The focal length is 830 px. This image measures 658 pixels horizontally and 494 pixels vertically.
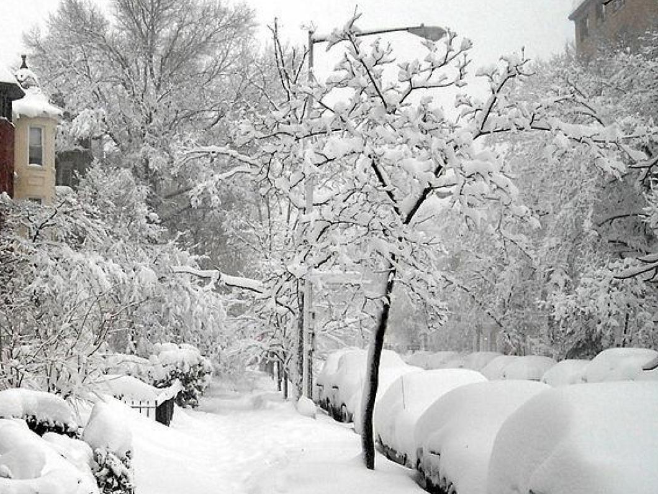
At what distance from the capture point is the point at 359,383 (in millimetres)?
18857

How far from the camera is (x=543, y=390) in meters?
8.79

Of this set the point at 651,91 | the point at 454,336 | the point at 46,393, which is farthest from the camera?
the point at 454,336

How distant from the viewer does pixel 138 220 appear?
2846cm

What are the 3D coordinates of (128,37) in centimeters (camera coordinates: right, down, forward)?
(-813, -853, 3330)

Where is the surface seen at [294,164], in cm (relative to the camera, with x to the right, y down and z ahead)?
(-50, -118, 1188)

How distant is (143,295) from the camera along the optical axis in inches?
867

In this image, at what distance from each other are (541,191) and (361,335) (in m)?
9.17

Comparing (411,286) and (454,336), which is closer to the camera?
(411,286)

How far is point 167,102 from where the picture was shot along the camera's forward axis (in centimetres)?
3248

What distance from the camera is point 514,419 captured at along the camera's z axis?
7289mm

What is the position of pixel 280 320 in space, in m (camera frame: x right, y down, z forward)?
(-1.48, 2.25, 25.37)

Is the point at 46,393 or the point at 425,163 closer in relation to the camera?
the point at 46,393

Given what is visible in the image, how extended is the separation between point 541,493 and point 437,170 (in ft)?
19.8

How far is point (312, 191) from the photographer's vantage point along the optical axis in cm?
1991

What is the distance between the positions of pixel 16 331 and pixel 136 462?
2.32 metres

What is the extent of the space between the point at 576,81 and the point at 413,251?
24768mm

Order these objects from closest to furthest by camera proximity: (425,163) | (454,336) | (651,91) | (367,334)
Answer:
(425,163), (651,91), (367,334), (454,336)

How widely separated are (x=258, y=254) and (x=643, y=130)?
19573mm

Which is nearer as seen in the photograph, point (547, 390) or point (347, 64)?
point (547, 390)

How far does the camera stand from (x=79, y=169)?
141 ft

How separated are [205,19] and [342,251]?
976 inches

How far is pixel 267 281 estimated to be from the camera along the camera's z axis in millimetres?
14483
